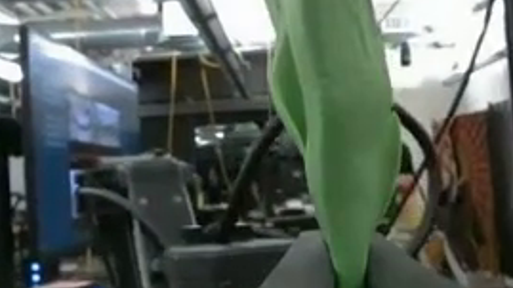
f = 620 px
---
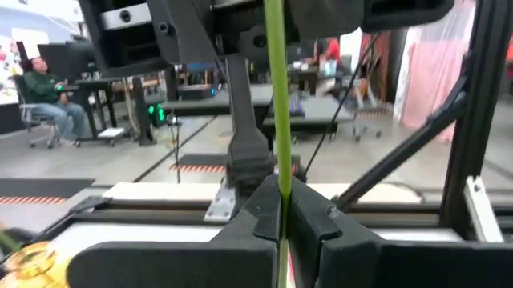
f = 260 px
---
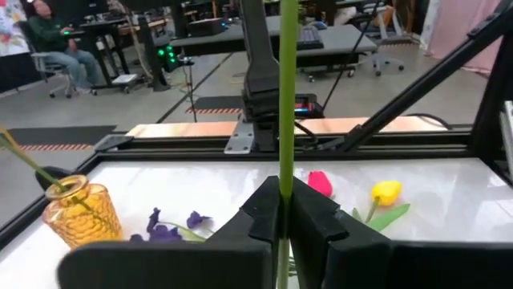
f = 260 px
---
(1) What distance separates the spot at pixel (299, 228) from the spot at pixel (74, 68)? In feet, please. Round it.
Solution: Close to 16 feet.
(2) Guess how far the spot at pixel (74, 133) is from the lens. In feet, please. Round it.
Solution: That's 10 feet.
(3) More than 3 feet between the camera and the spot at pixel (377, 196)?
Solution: No.
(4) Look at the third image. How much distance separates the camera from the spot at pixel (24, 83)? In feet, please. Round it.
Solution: It's 16 feet away.
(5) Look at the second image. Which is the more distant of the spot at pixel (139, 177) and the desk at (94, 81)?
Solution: Probably the desk at (94, 81).
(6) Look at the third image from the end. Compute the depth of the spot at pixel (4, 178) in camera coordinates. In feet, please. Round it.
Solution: Somewhere near 4 feet.
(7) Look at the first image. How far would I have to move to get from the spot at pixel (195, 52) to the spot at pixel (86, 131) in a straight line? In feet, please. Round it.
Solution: Approximately 14 feet.
